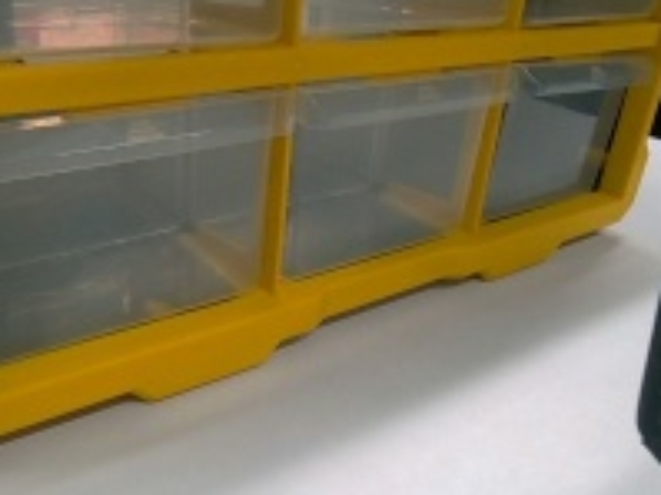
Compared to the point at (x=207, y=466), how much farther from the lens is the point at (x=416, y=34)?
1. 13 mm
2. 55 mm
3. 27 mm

2

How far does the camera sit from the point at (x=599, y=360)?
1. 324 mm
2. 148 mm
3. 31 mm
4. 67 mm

1

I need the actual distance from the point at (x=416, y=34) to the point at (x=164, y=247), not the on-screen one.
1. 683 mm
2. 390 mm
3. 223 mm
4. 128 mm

4

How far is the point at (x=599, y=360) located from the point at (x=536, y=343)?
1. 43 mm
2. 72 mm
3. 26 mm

3

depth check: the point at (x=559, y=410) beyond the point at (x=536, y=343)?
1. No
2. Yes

1

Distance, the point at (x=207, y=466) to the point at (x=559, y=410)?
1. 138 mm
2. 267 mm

1

